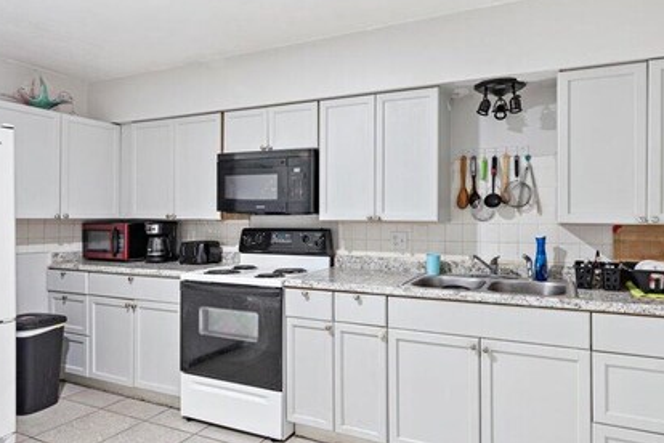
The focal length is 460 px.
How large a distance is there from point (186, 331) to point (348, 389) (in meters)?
1.11

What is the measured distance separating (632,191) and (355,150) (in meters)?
1.52

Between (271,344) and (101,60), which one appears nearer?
(271,344)

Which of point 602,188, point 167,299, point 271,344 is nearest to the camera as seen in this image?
point 602,188

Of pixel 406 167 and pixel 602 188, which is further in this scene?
pixel 406 167

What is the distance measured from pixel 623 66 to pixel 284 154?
6.47 ft

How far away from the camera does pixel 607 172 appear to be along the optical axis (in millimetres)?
2175

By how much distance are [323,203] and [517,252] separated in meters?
1.23

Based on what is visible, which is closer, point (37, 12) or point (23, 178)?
point (37, 12)

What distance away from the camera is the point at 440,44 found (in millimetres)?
2573

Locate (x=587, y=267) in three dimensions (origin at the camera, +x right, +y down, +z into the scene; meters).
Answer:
(1.30, 0.23, 2.26)

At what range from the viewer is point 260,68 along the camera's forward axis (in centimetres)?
320

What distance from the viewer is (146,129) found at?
3816 mm

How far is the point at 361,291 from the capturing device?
2.40 meters

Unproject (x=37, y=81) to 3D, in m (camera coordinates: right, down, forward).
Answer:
(-2.26, -1.08, 3.74)

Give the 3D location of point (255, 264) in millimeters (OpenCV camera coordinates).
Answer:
(-543, 310, 3410)

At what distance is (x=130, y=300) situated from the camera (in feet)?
10.8

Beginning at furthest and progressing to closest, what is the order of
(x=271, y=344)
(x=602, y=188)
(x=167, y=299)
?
(x=167, y=299)
(x=271, y=344)
(x=602, y=188)

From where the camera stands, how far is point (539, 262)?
2464 millimetres

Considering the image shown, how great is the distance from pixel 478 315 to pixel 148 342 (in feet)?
7.37

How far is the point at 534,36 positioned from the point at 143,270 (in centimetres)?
280

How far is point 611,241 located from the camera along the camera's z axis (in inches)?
95.2

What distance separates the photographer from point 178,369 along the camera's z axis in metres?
3.09
